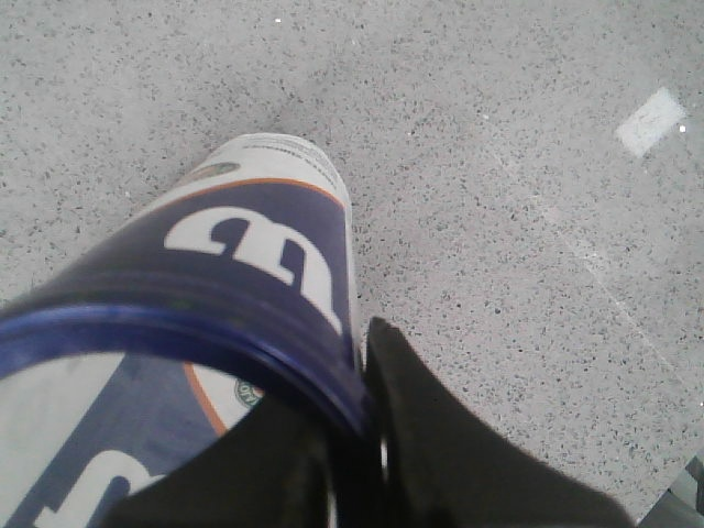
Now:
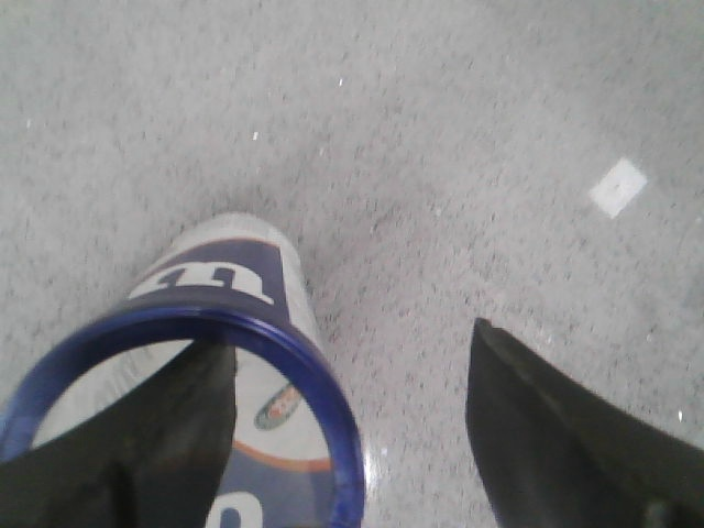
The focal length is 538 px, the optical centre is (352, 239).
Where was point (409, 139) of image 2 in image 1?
[456, 31]
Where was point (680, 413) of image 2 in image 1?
out of view
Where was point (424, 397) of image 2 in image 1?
[461, 318]
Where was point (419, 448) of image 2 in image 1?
[454, 370]
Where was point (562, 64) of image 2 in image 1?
out of view
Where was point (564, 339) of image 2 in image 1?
[619, 261]
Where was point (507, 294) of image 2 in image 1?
[558, 211]
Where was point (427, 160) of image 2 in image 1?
[475, 56]
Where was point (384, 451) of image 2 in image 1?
hidden
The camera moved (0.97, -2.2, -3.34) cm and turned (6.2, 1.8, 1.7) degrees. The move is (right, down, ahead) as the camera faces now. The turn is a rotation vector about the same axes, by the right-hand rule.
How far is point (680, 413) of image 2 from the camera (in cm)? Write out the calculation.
Same point in image 1: out of view, so can't triangulate
Depth by eye: about 36.5 cm
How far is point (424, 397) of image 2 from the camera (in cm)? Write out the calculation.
Same point in image 1: (461, 318)
Lens distortion: small
With the camera's turn undone = (461, 318) rotated by (-6.2, -1.8, -1.7) degrees = (449, 375)
Disparity in x = 449 - 424 = 25 px
Pixels from centre = 449 - 352 = 97 px
Depth = (focal length * move right - pixels from centre * move ahead) / disparity = (538 * 0.97 - 97 * (-3.34)) / 25 = (521.86 - (-323.98)) / 25 = 845.84 / 25 = 33.8 cm
